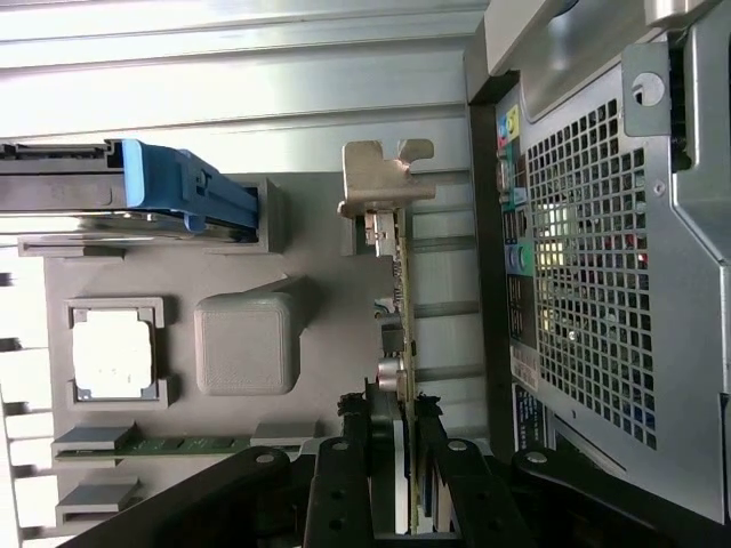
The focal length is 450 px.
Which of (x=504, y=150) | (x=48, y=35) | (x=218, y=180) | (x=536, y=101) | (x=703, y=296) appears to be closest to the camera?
(x=703, y=296)

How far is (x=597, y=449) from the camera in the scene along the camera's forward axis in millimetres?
173

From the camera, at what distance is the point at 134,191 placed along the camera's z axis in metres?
0.106

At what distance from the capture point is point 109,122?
10.54 inches

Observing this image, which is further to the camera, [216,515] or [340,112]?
[340,112]

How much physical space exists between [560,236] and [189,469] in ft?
0.805

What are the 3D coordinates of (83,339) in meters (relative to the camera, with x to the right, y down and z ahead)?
(-0.157, 0.034, 0.250)

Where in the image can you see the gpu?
[400,284]

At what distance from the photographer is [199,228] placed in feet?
0.479

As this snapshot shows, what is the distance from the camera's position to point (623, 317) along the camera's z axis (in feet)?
0.489

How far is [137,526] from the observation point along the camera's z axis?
0.251 ft

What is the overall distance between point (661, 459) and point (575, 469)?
58mm

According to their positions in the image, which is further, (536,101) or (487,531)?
(536,101)

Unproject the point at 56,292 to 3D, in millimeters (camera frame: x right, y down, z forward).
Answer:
(-182, 8, 263)

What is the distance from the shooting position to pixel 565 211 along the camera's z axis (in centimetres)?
18.1

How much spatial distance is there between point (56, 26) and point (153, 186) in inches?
9.46

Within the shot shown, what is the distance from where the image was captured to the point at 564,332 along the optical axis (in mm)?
194

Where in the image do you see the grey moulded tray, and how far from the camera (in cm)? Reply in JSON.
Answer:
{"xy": [321, 376], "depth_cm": 27.1}

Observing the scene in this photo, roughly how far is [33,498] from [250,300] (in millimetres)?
266
